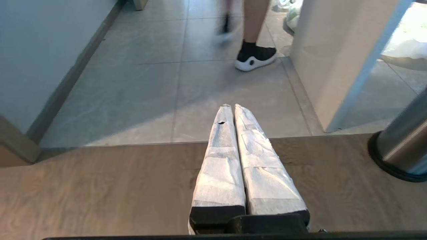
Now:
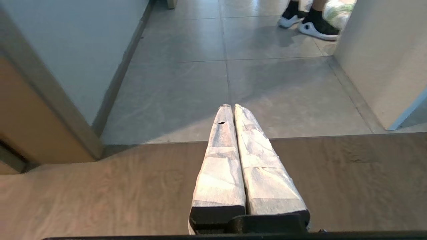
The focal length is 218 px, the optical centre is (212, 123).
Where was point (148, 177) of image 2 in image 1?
[79, 180]
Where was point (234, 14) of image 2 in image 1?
[201, 15]
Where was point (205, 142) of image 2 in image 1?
[142, 144]
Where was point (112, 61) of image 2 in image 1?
[61, 63]
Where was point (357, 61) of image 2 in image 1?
[304, 63]
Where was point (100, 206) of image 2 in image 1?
[24, 210]
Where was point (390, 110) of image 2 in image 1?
[326, 112]
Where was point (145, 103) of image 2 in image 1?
[92, 106]
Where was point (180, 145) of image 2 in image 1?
[117, 148]
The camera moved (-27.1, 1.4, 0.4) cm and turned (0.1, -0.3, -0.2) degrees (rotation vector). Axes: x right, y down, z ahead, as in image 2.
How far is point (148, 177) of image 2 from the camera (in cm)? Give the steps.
Match in image 1: (79, 180)
Lens distortion: small
Without the rotation = (79, 180) rotated by (-0.1, 0.3, 0.2) degrees = (80, 180)
Parallax in x = 80 - 148 = -68 px
Pixels from centre = 80 - 212 = -132 px
Depth = (focal length × move right - pixels from centre × move ahead) / parallax = (218 × (-27.1) - (-132) × 0.4) / (-68) = (-5907.8 - (-52.8)) / (-68) = -5855 / (-68) = 86.1 cm
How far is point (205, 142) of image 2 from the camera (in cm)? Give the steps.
Match in image 1: (142, 144)
Lens distortion: small
Without the rotation = (142, 144) rotated by (-0.1, 0.3, 0.2) degrees = (143, 144)
Parallax in x = 143 - 205 = -62 px
Pixels from centre = 143 - 212 = -69 px
Depth = (focal length × move right - pixels from centre × move ahead) / parallax = (218 × (-27.1) - (-69) × 0.4) / (-62) = (-5907.8 - (-27.6)) / (-62) = -5880.2 / (-62) = 94.8 cm
